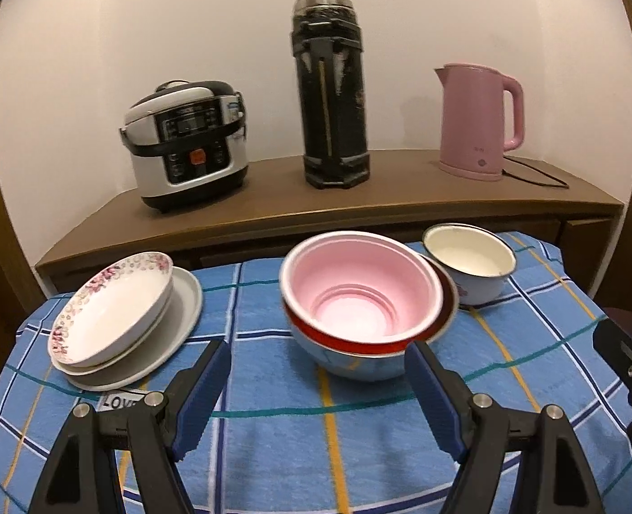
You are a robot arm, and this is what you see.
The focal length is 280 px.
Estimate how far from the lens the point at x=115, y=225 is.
41.6 cm

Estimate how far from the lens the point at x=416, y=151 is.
67.6 cm

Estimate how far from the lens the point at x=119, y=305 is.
27.5 cm

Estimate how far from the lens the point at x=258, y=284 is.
30.3 cm

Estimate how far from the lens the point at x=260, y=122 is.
64.4 cm

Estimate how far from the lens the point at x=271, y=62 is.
56.4 cm

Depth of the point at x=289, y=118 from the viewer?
64.7 cm

